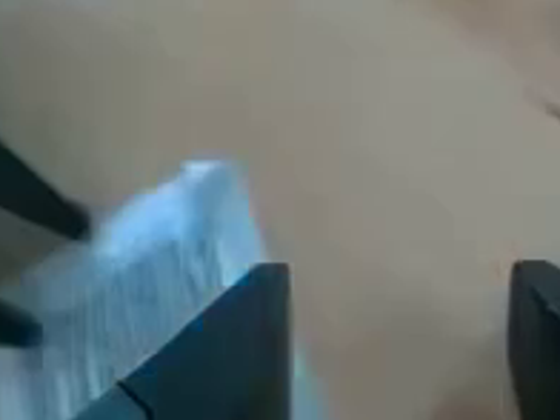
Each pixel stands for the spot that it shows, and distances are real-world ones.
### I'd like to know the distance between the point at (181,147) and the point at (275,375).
0.059 meters.

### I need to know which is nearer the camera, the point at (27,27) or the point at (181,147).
The point at (181,147).

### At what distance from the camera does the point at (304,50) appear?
0.132 meters.

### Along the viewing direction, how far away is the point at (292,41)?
0.133 meters.

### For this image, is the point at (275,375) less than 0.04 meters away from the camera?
No.

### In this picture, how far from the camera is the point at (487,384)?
0.109 meters.

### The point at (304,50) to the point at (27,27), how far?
0.057 meters.

